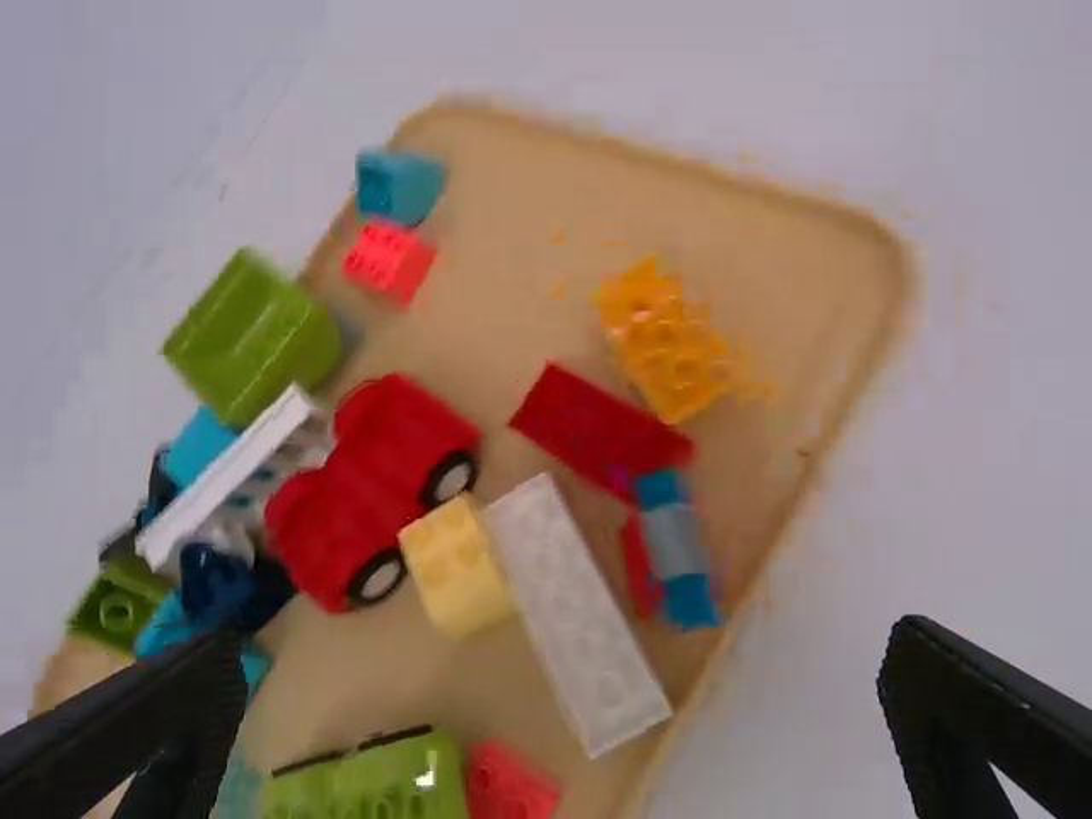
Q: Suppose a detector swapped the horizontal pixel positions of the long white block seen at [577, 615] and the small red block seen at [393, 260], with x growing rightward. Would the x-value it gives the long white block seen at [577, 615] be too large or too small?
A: too small
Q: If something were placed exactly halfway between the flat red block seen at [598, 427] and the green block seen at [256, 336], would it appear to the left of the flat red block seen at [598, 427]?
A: yes
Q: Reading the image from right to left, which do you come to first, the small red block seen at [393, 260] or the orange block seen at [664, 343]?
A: the orange block
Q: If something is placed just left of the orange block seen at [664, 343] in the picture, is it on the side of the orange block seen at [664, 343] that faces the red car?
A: yes
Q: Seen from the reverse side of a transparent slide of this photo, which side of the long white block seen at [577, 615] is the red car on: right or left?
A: right
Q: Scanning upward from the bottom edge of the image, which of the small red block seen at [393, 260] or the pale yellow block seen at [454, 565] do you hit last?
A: the small red block
